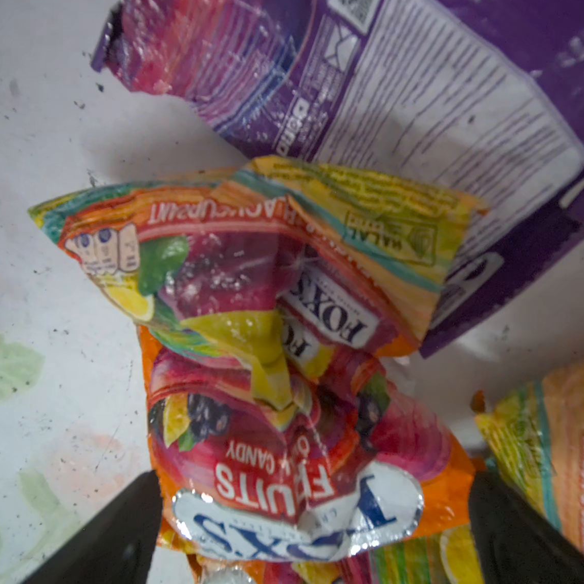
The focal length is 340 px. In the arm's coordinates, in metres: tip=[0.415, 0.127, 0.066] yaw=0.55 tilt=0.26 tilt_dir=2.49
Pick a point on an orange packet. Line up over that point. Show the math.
Orange packet: pixel (297, 448)
Spot straight below the gripper: (313, 474)
Error right in the picture ≈ -0.005 m
Error up in the picture ≈ 0.008 m
Picture right, in the arm's axes = (cos(yaw), sin(yaw)) = (cos(0.55), sin(0.55)) = (0.853, 0.523)
Picture up, in the arm's axes = (-sin(yaw), cos(yaw)) = (-0.523, 0.853)
Move = error right * picture right + error up * picture up = -0.005 * (0.853, 0.523) + 0.008 * (-0.523, 0.853) = (-0.008, 0.004) m
New position = tip + move = (0.415, 0.127) + (-0.008, 0.004) = (0.407, 0.131) m
Length of the move = sqrt((-0.008)^2 + 0.004^2) = 0.009 m
Lined up already (within 0.02 m)? 0.009 < 0.02, so yes
